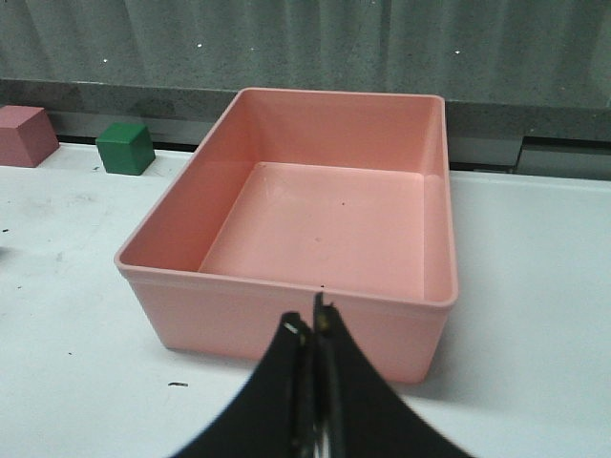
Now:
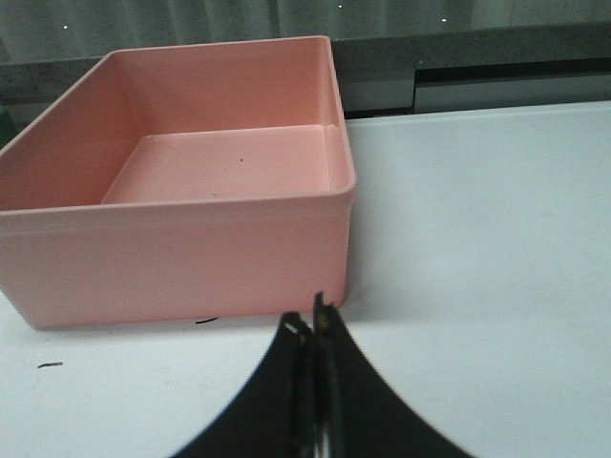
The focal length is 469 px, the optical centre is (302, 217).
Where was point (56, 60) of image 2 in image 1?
[194, 89]
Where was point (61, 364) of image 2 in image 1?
[187, 385]
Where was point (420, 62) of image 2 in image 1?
[531, 130]
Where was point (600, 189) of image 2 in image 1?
out of view
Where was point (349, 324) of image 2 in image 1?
[426, 401]
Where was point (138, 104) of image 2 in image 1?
[258, 135]
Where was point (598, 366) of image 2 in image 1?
out of view
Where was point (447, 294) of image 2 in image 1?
[523, 388]
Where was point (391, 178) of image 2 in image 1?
[485, 248]
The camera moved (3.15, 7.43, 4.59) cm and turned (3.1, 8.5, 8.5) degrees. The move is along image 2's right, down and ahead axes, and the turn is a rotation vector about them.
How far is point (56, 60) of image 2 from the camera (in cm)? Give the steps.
In image 1: (194, 89)
Lens distortion: small
Corrected for the turn = (194, 89) rotated by (-3.1, -8.5, -8.5) degrees = (103, 133)
Shift in y = 133 − 60 = 73 px
Pixels from centre = 133 − 217 = -84 px
Depth = (focal length × move down − pixels from centre × move ahead) ÷ shift = (469 × 7.43 − (-84) × 4.59) ÷ 73 = (3484.67 − (-385.56)) ÷ 73 = 3870.23 ÷ 73 = 53.0 cm
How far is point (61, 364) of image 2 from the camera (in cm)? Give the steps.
In image 1: (187, 385)
Lens distortion: small
Corrected for the turn = (187, 385) rotated by (-3.1, -8.5, -8.5) degrees = (137, 444)
Shift in y = 444 − 364 = 80 px
Pixels from centre = 444 − 217 = 227 px
Depth = (focal length × move down − pixels from centre × move ahead) ÷ shift = (469 × 7.43 − 227 × 4.59) ÷ 80 = (3484.67 − 1041.93) ÷ 80 = 2442.74 ÷ 80 = 30.5 cm
